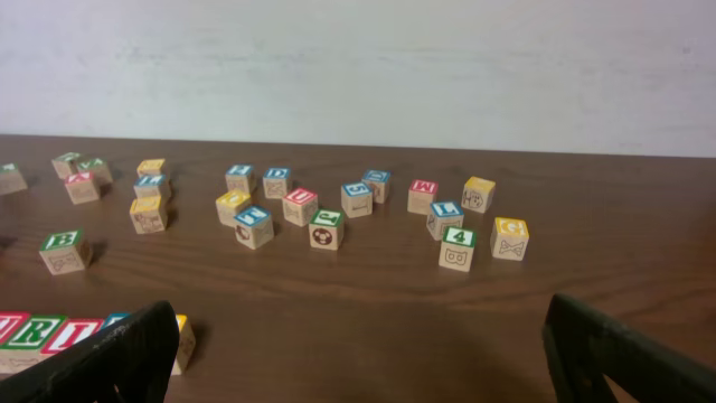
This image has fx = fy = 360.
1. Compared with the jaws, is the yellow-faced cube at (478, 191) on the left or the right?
Right.
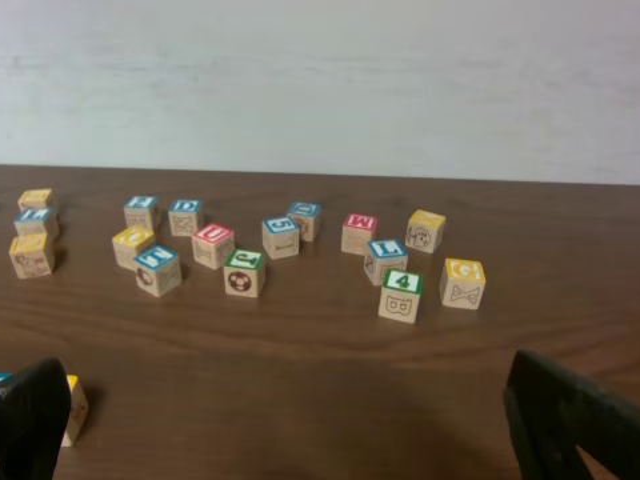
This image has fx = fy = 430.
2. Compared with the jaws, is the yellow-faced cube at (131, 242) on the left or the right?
Left.
